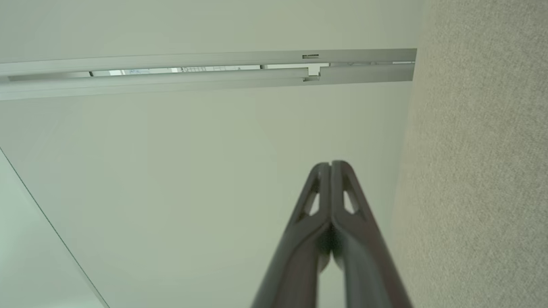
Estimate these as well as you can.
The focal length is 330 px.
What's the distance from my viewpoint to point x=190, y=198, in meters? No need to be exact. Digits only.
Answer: 0.87
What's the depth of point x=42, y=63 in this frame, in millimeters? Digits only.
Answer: 694
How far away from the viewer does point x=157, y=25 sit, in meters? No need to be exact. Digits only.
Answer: 0.65
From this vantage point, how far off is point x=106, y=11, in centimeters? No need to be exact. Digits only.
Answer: 64
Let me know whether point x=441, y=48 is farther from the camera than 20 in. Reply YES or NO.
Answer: NO
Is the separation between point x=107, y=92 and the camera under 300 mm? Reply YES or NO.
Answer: NO
